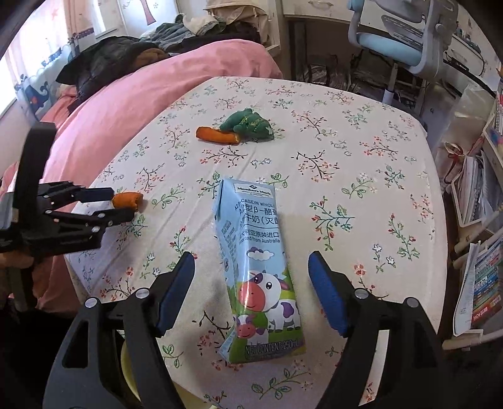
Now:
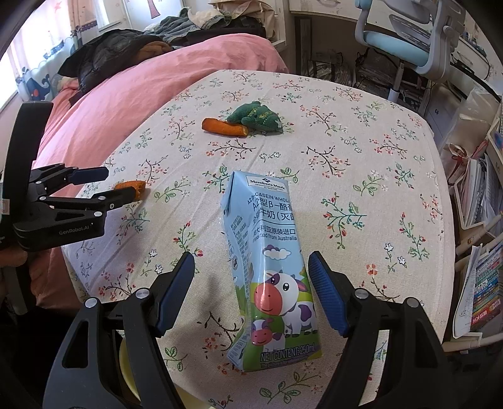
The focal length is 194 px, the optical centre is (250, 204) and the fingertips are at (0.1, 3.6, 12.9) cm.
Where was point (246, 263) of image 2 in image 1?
[235, 265]
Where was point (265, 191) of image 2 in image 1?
[251, 198]
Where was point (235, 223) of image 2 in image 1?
[225, 227]
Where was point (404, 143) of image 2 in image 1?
[394, 145]
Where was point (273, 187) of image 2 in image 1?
[259, 193]
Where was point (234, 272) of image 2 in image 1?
[225, 273]
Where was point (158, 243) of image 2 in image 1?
[156, 248]
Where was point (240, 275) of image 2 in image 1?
[231, 276]
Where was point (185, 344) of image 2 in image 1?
[182, 342]
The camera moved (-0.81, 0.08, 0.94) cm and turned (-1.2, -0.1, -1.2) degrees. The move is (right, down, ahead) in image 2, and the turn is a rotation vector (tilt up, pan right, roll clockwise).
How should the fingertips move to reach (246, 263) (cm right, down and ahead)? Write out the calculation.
Same point in image 1: (235, 265)
Lens distortion: too large to triangulate
Estimated depth ≈ 10.8 cm
Right of the camera = (x - centre x) * depth / focal length = (246 - 250) * 10.8 / 194 = -0.2 cm
Down from the camera = (y - centre y) * depth / focal length = (263 - 204) * 10.8 / 194 = 3.3 cm
Offset = (right, down, depth) - fingertips = (-0.2, 3.3, 10.8) - (0.1, 3.6, 12.9) = (-0.3, -0.3, -2.1) cm
Would the fingertips close on that exact spot? yes
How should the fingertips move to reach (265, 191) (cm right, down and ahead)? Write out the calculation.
Same point in image 1: (251, 198)
Lens distortion: small
Without the rotation = (251, 198) rotated by (1.2, 0.1, 1.2) degrees = (252, 194)
Shift in x = 252 - 265 = -13 px
Pixels from centre = 252 - 250 = 2 px
Depth = (focal length * move right - pixels from centre * move ahead) / shift = (194 * (-0.81) - 2 * 0.94) / (-13) = (-157.14 - 1.88) / (-13) = -159.02 / (-13) = 12.2 cm
Right of the camera = (x - centre x) * depth / focal length = (265 - 250) * 12.2 / 194 = 0.9 cm
Down from the camera = (y - centre y) * depth / focal length = (191 - 204) * 12.2 / 194 = -0.8 cm
Offset = (right, down, depth) - fingertips = (0.9, -0.8, 12.2) - (0.1, 3.6, 12.9) = (0.8, -4.4, -0.7) cm
Would the fingertips close on that exact spot? no
